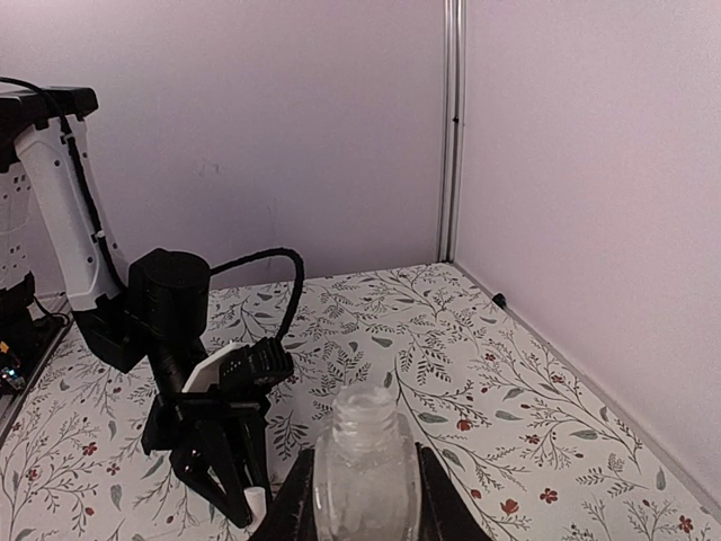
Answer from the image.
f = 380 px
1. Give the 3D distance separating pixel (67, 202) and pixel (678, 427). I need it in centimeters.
~64.8 cm
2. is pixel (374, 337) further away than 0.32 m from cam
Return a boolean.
true
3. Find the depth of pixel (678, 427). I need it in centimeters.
~29.2 cm
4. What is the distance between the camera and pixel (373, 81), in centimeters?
~63.3 cm
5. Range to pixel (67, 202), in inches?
~10.5 in
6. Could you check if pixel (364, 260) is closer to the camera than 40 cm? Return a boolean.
false
